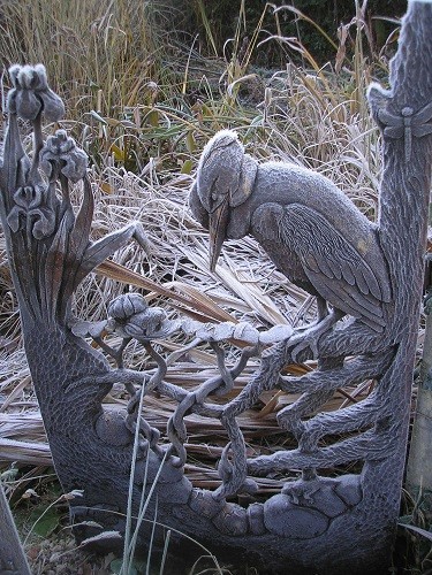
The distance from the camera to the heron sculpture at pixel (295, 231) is 248.0cm.
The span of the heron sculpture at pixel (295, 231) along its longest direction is 51.0cm.
